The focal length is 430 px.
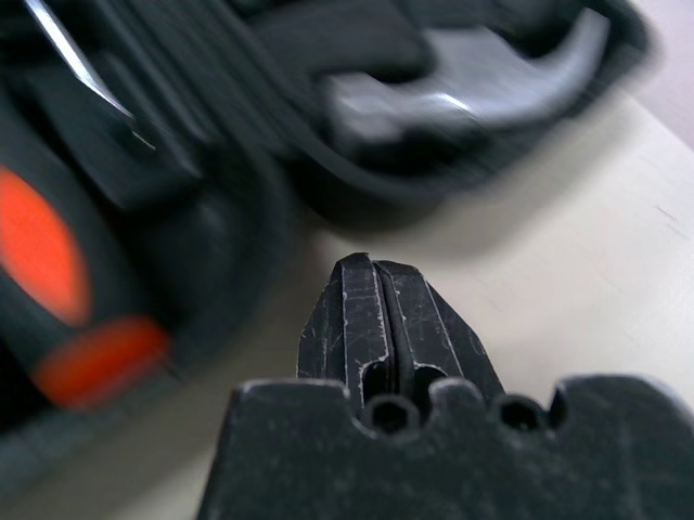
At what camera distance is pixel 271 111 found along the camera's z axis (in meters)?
0.11

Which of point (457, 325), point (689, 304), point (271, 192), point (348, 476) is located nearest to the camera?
point (348, 476)

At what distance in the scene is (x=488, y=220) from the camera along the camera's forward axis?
0.13 m

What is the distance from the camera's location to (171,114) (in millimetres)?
105

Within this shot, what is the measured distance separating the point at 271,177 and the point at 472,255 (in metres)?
0.06

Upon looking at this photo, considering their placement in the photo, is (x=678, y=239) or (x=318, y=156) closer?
(x=318, y=156)

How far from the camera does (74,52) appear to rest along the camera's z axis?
0.356 feet

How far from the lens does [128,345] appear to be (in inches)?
3.46

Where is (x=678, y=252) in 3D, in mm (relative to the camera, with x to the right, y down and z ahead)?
(111, -2, 140)

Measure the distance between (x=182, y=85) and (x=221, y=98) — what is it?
0.43 inches

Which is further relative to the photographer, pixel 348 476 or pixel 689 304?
pixel 689 304

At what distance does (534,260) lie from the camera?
0.417 feet

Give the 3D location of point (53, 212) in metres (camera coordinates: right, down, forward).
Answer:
(-0.063, -0.010, 0.092)

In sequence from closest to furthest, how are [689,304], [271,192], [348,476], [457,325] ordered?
[348,476], [457,325], [271,192], [689,304]

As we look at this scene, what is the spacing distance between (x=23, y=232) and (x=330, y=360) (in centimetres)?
7.2

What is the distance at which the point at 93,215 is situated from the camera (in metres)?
0.10

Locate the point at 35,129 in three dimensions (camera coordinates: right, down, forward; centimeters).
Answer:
(-7.3, -3.1, 10.0)

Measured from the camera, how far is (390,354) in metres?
0.07

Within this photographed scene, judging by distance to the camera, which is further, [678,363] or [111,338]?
[678,363]

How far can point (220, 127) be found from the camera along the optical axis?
0.344 feet

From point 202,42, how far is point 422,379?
0.10m

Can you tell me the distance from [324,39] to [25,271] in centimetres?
9.7
